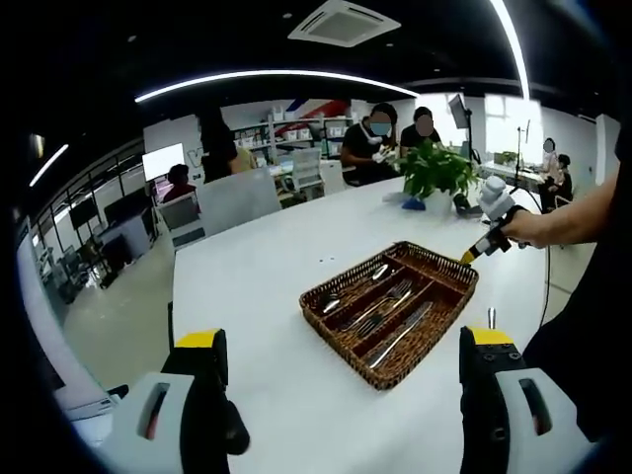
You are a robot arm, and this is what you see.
Point [348, 85] vs point [313, 367]: how much deeper into the scene is the first? No need to be exact.

Approximately 4.1 m.

Depth check: is point [494, 245] in front of point [193, 158] from the camera's point of view? Reply YES or NO.

YES.

Looking at this photo, what's the depth of point [272, 143]? No need to be exact.

Approximately 4.5 m.

Estimate depth: point [339, 83]. No need to be exact.

Approximately 4.2 m.

How far back from the lens is point [463, 174]? No need to be exact.

Approximately 0.7 m.

Find the distance between point [463, 174] and point [272, 143]. No need to be exact.

Approximately 4.9 m.

